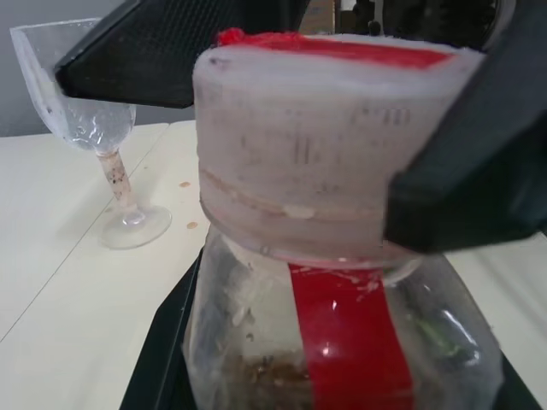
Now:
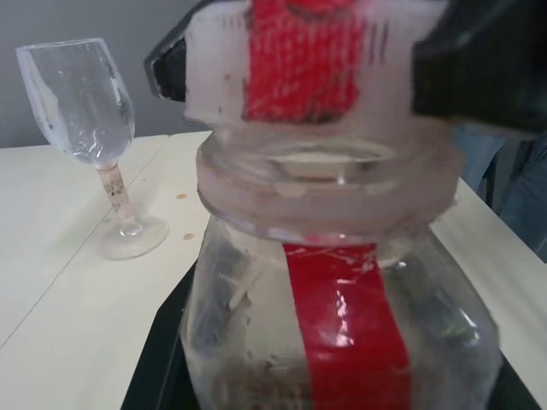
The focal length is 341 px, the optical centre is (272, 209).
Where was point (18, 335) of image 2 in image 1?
[20, 325]
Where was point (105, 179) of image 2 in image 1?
[106, 166]
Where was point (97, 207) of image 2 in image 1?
[98, 196]
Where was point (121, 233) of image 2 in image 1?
[124, 222]
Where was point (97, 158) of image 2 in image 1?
[97, 144]
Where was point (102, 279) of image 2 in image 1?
[104, 269]
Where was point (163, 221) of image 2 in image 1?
[166, 210]
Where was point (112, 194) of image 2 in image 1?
[113, 182]
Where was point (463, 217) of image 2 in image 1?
hidden
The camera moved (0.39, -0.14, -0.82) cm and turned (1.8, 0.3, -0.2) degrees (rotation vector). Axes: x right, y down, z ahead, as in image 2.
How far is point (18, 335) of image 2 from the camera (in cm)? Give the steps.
Same point in image 1: (20, 325)
Lens distortion: small
Corrected for the turn = (20, 325) rotated by (-1.8, -0.3, 0.2) degrees = (14, 337)
Parallax in x = 14 - 18 = -4 px, too small to triangulate
Depth ~ 26.0 cm
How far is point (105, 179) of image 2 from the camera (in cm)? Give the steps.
Same point in image 1: (106, 166)
Lens distortion: small
Corrected for the turn = (106, 166) rotated by (-1.8, -0.3, 0.2) degrees = (105, 176)
Parallax in y = 176 - 179 = -3 px, too small to triangulate
Depth ~ 30.4 cm
